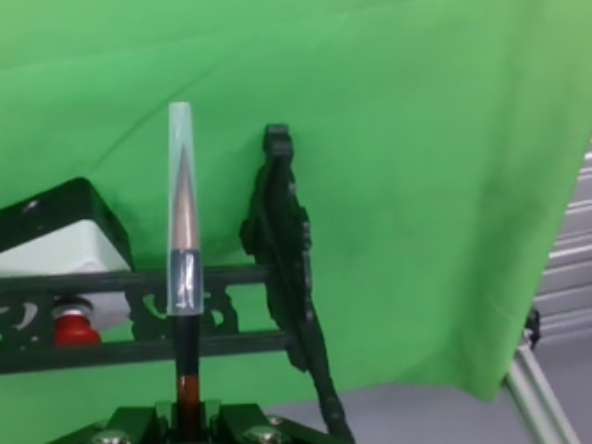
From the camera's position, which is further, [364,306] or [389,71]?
[364,306]

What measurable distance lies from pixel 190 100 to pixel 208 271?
10.3 cm

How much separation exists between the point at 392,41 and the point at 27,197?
24.4 centimetres

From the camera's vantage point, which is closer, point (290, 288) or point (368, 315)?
point (290, 288)

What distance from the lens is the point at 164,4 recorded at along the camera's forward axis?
41.1cm

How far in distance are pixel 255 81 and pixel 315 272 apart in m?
0.211

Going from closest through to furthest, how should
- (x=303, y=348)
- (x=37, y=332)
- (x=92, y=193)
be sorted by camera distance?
(x=37, y=332)
(x=303, y=348)
(x=92, y=193)

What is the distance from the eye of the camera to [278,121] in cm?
49.8

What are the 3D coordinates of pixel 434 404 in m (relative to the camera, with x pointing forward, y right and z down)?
(0.785, 0.130, 0.174)

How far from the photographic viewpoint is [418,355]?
0.765 m

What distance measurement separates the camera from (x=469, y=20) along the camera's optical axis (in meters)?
0.479

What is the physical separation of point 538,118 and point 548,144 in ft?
0.077

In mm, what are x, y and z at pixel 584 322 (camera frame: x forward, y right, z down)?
(797, 271, 94)

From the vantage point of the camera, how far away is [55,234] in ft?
1.517

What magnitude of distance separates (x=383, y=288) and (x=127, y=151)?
281mm

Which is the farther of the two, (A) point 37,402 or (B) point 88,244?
(A) point 37,402

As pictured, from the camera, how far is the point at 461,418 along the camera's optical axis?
767 mm

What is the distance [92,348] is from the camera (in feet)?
1.381

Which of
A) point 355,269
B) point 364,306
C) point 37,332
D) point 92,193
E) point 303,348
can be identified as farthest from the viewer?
point 364,306

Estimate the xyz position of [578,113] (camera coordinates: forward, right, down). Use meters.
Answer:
(0.536, 0.180, -0.070)

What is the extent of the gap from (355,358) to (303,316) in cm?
30.8

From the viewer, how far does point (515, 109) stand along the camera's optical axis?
54.0cm

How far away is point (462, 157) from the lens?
571mm
